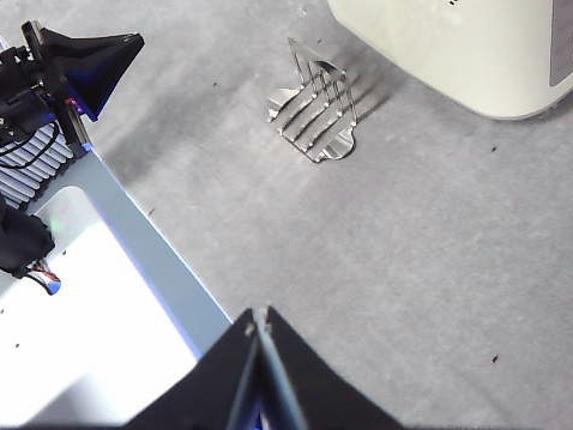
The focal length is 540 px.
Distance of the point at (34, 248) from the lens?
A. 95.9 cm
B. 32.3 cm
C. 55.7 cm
C
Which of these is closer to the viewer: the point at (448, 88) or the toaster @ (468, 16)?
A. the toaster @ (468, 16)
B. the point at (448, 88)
A
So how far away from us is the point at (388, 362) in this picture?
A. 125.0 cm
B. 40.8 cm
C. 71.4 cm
B
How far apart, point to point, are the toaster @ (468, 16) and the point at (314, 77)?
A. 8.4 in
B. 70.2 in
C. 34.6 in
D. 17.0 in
A
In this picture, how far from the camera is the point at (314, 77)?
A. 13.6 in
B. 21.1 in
B
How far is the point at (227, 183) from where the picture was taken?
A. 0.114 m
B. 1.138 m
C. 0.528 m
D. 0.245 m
C
